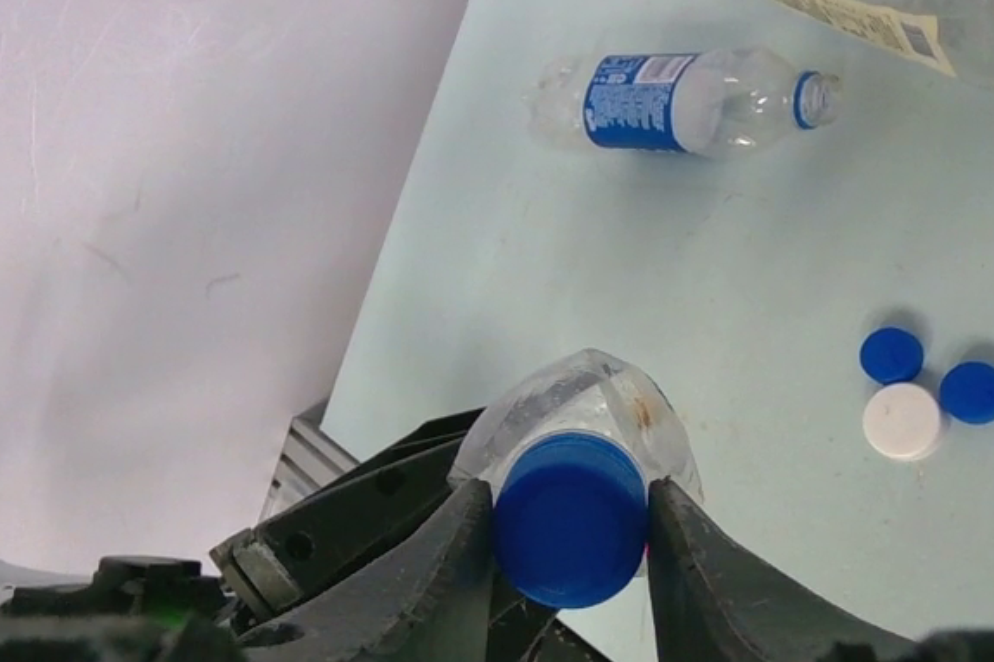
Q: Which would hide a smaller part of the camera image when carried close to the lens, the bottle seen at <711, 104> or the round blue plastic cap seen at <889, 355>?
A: the round blue plastic cap
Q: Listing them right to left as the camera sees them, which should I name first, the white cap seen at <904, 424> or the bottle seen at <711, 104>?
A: the white cap
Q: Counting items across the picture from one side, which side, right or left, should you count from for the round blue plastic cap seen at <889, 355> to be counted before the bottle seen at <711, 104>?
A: right
